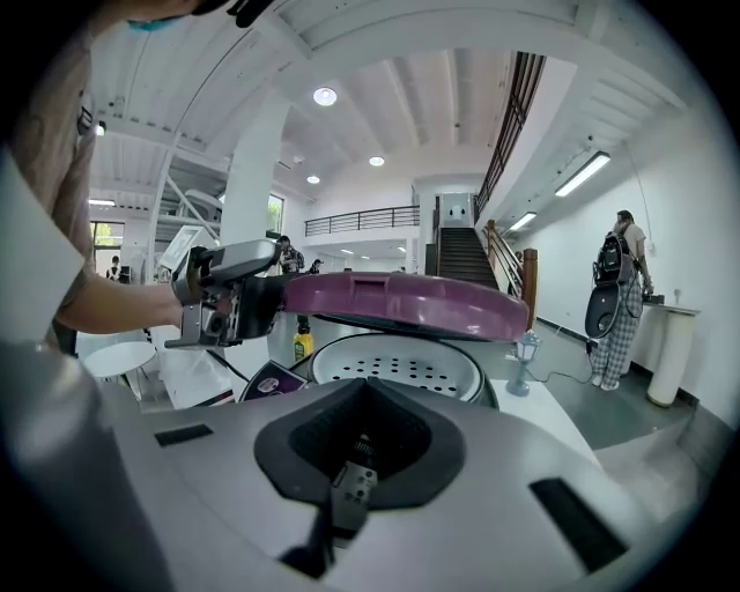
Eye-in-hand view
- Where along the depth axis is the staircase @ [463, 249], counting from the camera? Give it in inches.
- 167.7 inches
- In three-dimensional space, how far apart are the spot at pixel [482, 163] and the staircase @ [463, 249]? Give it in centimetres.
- 401.9 centimetres
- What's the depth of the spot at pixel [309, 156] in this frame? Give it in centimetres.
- 574.6 centimetres
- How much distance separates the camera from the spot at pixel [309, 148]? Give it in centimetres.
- 534.4 centimetres
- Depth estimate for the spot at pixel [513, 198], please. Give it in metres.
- 2.363 metres
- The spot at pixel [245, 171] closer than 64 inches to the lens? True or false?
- true
